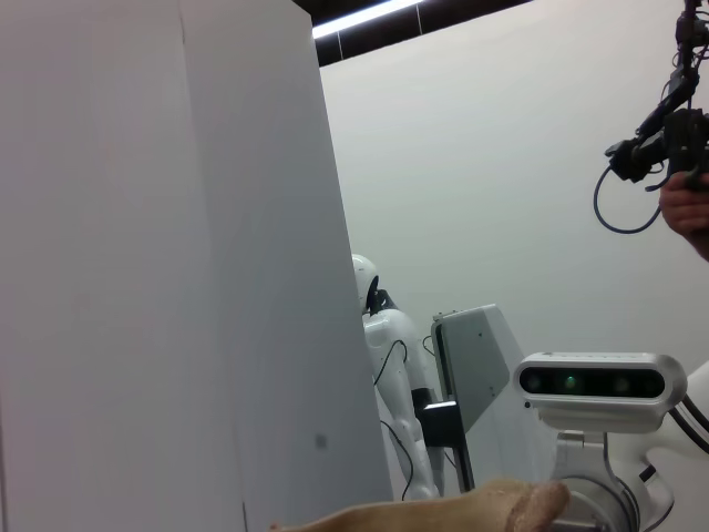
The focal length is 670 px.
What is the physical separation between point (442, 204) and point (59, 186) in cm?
281.1

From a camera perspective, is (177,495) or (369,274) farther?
(369,274)

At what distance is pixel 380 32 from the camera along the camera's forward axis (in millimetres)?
4607

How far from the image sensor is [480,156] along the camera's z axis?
132.24 inches

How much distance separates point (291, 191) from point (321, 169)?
150mm

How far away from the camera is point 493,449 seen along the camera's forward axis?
214.1cm

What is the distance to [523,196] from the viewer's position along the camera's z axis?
3.207m

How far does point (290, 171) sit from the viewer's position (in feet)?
3.864

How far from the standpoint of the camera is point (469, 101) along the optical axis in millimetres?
3477

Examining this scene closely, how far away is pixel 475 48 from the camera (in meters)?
3.549

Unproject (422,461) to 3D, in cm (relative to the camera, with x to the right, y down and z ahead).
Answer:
(24.1, 61.4, 215.9)

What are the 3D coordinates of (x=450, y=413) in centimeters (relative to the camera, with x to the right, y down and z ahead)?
(33.4, 46.8, 218.5)

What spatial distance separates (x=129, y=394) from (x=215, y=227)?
301 millimetres

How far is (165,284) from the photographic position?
2.687 feet

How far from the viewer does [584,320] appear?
2.955 meters

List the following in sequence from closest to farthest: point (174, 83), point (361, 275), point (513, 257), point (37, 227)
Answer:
point (37, 227), point (174, 83), point (361, 275), point (513, 257)

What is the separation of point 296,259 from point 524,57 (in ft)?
8.823

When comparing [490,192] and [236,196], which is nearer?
[236,196]

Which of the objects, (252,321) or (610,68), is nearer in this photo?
(252,321)

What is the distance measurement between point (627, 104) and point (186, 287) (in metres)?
2.817

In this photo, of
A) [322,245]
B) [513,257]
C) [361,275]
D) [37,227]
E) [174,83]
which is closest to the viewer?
[37,227]

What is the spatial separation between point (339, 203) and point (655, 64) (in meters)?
2.418

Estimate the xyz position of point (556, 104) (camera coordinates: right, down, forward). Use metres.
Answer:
(1.005, -0.790, 3.259)
